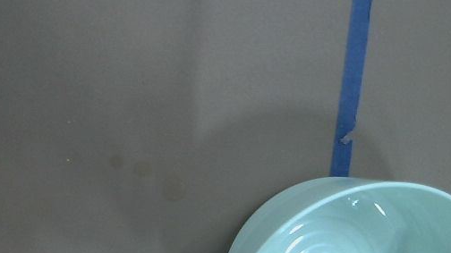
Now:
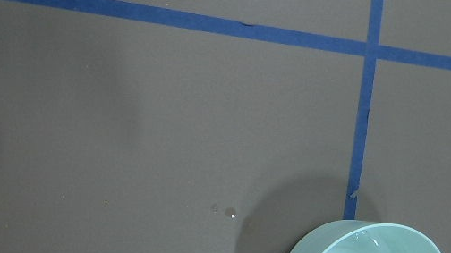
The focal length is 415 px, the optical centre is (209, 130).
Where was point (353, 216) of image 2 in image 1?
[347, 171]
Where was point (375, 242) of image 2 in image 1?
[380, 210]
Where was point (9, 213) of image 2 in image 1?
out of view
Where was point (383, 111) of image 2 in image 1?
[395, 1]
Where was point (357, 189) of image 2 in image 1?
[352, 128]
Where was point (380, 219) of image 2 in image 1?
[390, 175]
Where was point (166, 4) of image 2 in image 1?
out of view
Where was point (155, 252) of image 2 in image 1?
[22, 231]
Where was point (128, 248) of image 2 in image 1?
out of view
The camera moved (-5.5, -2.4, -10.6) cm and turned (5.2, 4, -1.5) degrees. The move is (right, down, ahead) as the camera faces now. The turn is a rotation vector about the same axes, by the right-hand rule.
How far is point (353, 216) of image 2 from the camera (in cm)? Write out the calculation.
In image 1: (347, 171)
Lens distortion: small
With the camera's turn undone = (347, 171) rotated by (-5.2, -4, 1.5) degrees = (316, 211)
Disparity in x = 316 − 353 = -37 px
Pixels from centre = 316 − 209 = 107 px
Depth = (focal length × move right − pixels from centre × move ahead) / disparity = (415 × (-5.5) − 107 × (-10.6)) / (-37) = (-2282.5 − (-1134.2)) / (-37) = -1148.3 / (-37) = 31.0 cm
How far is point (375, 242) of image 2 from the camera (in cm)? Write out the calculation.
In image 1: (380, 210)
Lens distortion: small
With the camera's turn undone = (380, 210) rotated by (-5.2, -4, 1.5) degrees = (348, 251)
Disparity in x = 348 − 375 = -27 px
Pixels from centre = 348 − 209 = 139 px
Depth = (focal length × move right − pixels from centre × move ahead) / disparity = (415 × (-5.5) − 139 × (-10.6)) / (-27) = (-2282.5 − (-1473.4)) / (-27) = -809.1 / (-27) = 30.0 cm
